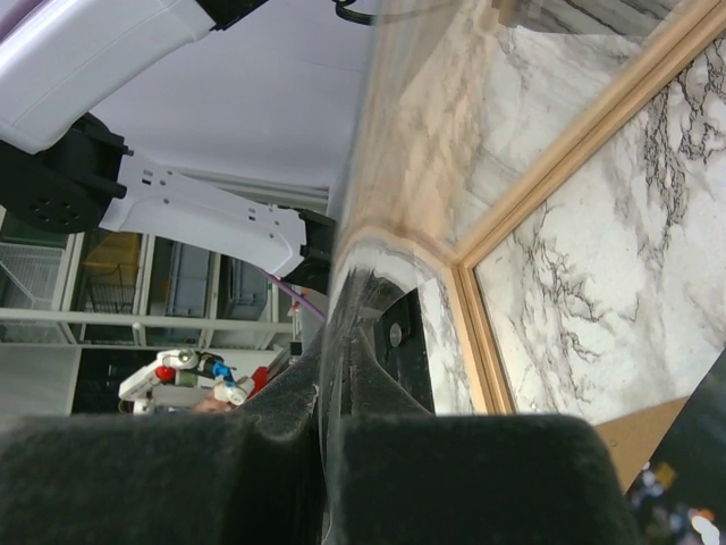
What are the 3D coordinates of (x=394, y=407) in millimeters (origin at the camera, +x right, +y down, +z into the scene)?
(5, 24, 80)

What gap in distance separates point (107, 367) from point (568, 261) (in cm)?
256.6

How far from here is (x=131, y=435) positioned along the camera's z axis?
33 millimetres

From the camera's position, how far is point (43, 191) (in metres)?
0.340

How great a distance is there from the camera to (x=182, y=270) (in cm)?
219.0

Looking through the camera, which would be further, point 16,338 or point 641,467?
point 16,338

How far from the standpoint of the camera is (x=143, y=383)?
1.016 metres

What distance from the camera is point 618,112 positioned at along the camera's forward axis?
0.942 feet

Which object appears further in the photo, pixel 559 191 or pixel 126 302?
pixel 126 302

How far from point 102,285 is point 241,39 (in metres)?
1.841

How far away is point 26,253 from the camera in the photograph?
6.393 feet

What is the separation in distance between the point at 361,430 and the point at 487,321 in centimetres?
39.0

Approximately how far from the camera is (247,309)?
229.8 cm

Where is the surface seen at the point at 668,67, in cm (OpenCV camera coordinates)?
(18.3, -12.6, 26.6)

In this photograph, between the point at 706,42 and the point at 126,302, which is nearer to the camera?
the point at 706,42

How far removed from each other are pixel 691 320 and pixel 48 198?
451 millimetres

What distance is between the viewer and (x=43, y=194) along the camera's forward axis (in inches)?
13.51
